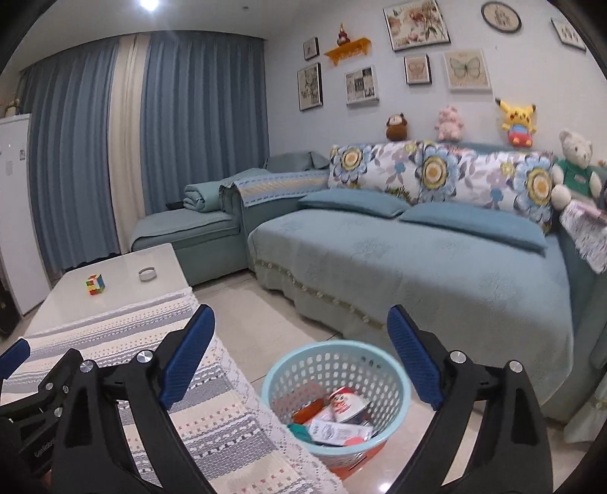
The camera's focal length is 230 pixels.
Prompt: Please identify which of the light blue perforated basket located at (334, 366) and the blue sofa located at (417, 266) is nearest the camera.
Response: the light blue perforated basket

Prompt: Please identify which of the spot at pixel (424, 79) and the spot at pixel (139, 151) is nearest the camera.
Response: the spot at pixel (424, 79)

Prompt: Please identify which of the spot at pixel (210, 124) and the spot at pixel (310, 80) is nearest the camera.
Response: the spot at pixel (310, 80)

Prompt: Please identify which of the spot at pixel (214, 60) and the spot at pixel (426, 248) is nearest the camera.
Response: the spot at pixel (426, 248)

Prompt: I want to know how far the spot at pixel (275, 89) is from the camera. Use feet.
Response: Its depth is about 7.2 ft.

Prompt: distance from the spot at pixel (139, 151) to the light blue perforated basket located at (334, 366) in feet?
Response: I get 7.8 ft.

